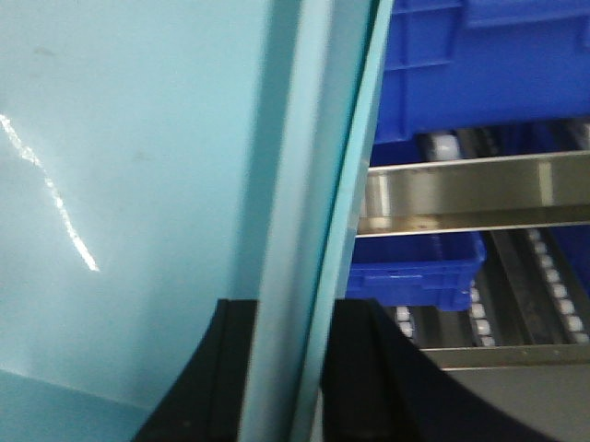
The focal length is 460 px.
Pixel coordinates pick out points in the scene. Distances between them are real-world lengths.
Q: distance between the spot at x=452, y=50 and the spot at x=126, y=310?
around 31.4 cm

Give me the range from the camera to the spot at x=33, y=108.
around 19.0 cm

Find the distance between the spot at x=126, y=310 and the camera.
around 19.4 cm

What's the distance to the spot at x=452, y=50 from the camera position?
around 36.9 cm

